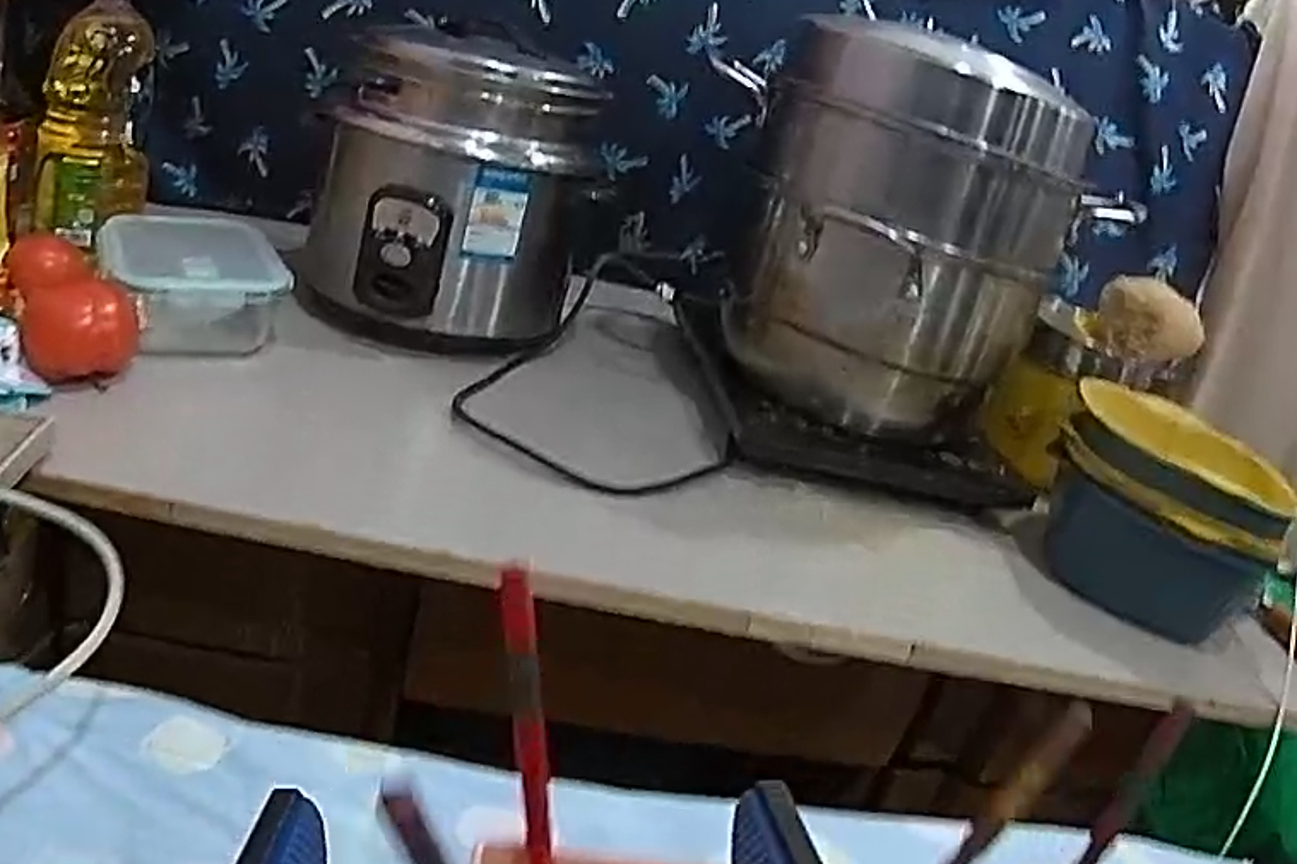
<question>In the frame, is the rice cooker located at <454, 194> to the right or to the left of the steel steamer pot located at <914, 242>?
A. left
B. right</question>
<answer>A.</answer>
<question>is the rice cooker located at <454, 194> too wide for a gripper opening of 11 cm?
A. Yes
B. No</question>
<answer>A.</answer>
